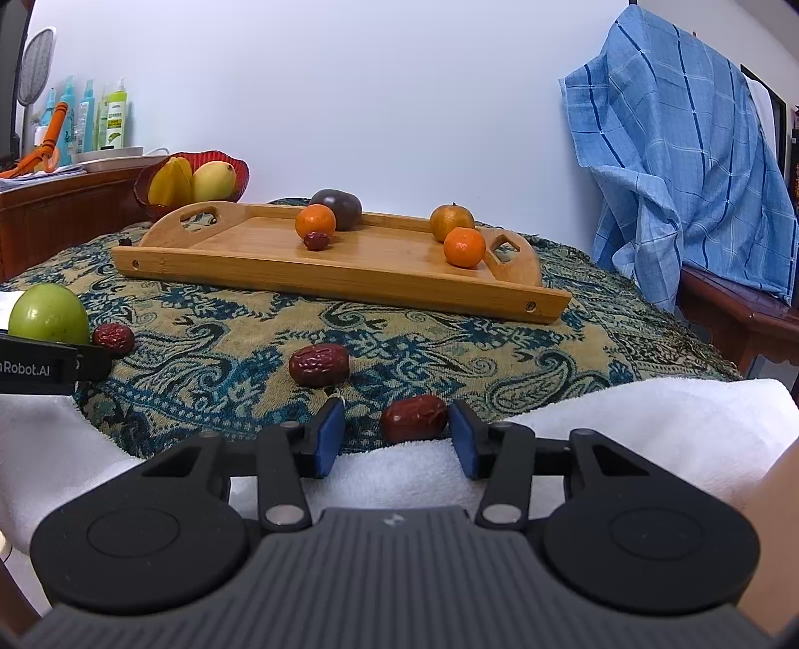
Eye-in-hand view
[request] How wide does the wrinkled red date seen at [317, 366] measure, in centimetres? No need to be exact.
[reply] 2 cm.
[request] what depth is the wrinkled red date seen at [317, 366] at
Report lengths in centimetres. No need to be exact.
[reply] 18 cm.
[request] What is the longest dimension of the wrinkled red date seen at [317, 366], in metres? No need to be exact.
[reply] 0.03 m.
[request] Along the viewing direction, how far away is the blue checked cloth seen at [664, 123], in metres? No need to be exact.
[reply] 0.53 m.
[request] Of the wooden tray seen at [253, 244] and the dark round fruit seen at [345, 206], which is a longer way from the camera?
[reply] The dark round fruit.
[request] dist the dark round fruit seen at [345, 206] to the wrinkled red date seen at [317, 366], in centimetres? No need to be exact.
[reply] 29 cm.
